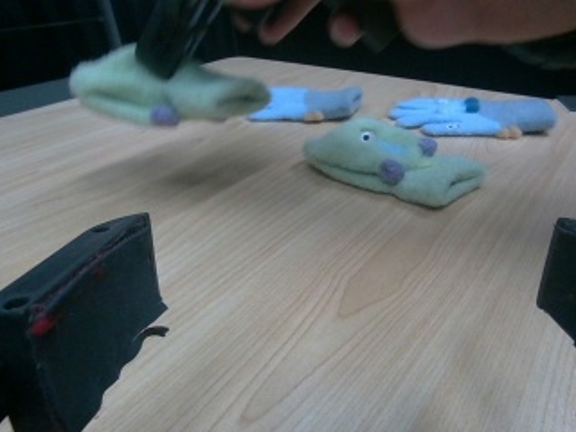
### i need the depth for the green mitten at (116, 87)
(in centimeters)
23.2 cm.

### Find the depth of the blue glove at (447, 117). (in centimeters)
35.0 cm.

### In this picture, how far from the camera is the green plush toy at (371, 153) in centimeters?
26.4 cm.

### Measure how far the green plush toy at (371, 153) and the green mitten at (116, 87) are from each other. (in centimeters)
16.4 cm.

